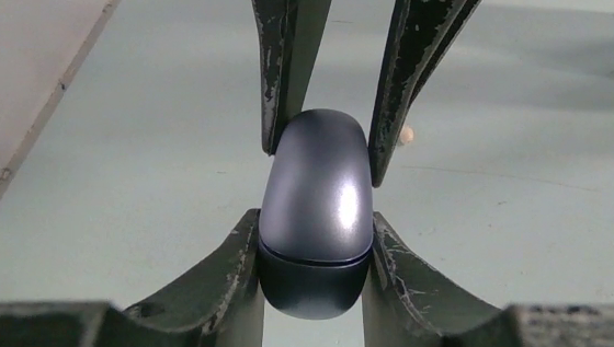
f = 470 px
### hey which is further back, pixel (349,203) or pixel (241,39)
pixel (241,39)

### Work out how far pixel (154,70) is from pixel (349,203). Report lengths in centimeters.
52.7

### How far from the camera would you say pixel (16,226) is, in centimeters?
50.7

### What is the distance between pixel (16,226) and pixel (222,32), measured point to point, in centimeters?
32.1

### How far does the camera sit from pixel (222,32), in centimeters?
59.9

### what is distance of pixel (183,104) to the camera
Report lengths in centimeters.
55.2

